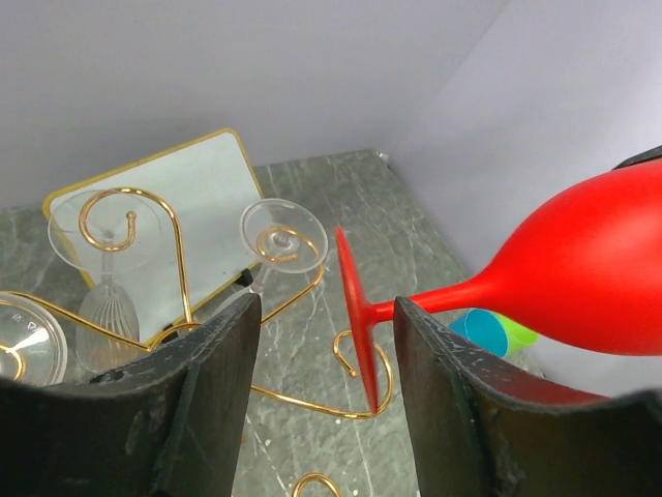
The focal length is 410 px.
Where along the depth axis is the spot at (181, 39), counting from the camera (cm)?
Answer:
Roughly 49.0 centimetres from the viewpoint.
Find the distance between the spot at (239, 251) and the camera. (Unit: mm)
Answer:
629 millimetres or so.
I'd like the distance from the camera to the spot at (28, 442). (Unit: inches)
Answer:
The depth is 1.6 inches.
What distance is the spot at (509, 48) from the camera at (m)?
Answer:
Around 0.775 metres.
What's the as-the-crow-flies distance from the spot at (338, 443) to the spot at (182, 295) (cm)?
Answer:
Somewhere around 30.4 centimetres.
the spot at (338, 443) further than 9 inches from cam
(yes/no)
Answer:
yes
